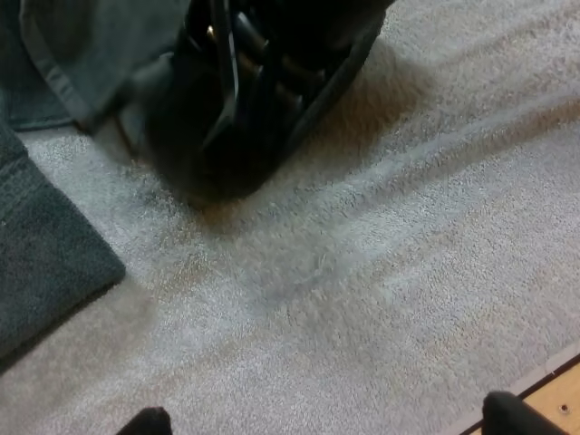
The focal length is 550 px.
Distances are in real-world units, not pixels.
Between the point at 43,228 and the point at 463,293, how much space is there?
234mm

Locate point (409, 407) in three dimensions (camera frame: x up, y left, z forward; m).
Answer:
(-0.094, -0.056, 0.290)

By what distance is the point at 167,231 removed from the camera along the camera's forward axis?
309 mm

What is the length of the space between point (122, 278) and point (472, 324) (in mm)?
196

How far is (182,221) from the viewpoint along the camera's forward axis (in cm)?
31.1

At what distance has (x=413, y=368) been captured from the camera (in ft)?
0.989

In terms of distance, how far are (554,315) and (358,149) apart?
149mm

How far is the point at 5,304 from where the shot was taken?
28.1cm

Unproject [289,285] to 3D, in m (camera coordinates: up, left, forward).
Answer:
(-0.033, 0.007, 0.311)

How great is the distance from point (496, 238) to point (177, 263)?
0.612 ft

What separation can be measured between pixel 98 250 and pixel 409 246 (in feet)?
0.573

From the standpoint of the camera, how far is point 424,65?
352 mm

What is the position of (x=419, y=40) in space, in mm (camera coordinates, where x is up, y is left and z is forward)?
(120, -75, 357)

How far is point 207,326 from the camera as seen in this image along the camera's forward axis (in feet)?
0.975

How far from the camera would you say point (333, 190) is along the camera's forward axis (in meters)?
0.328

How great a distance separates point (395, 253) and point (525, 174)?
95 mm

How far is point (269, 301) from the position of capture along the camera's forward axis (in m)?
0.306

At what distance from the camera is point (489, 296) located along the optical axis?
0.321 meters
